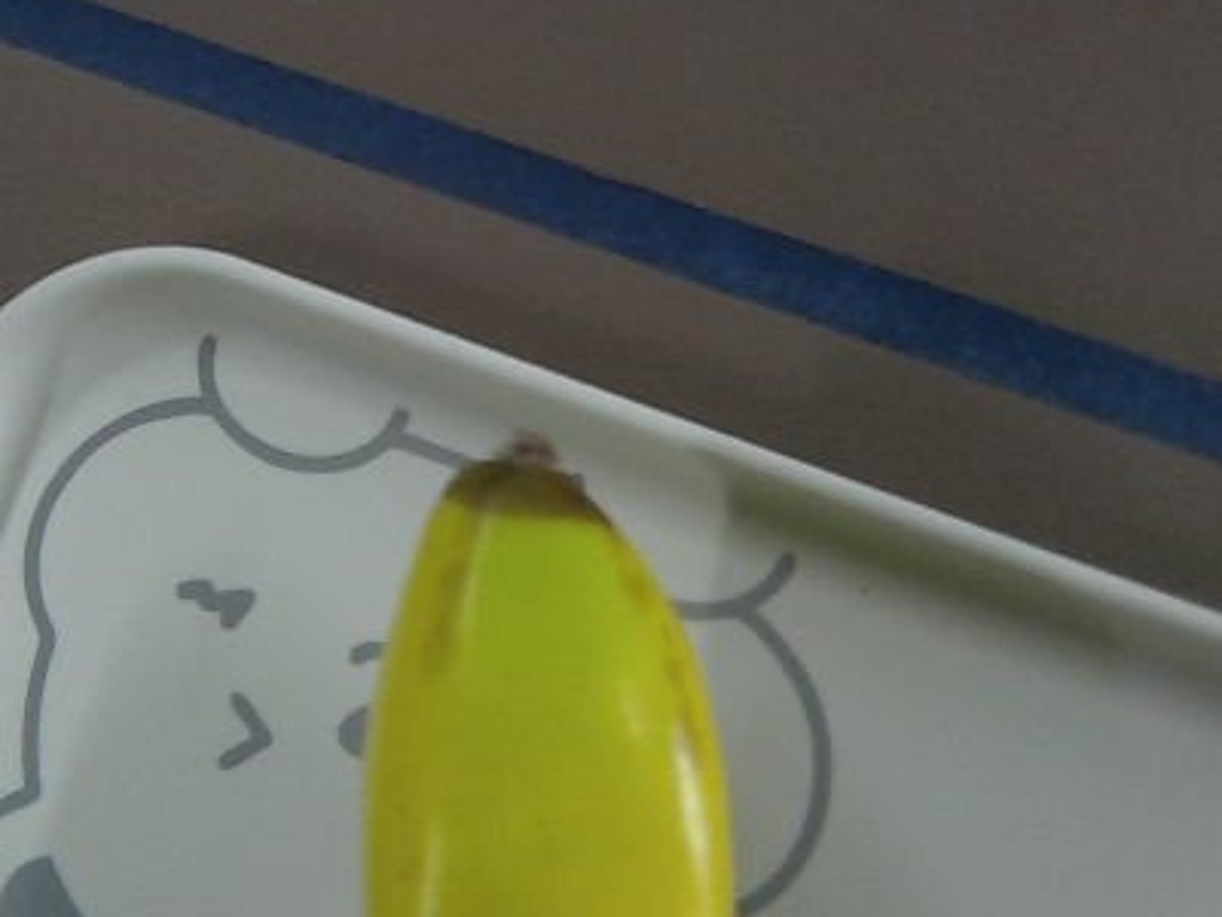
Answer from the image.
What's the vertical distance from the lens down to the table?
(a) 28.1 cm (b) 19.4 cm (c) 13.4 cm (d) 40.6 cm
(b)
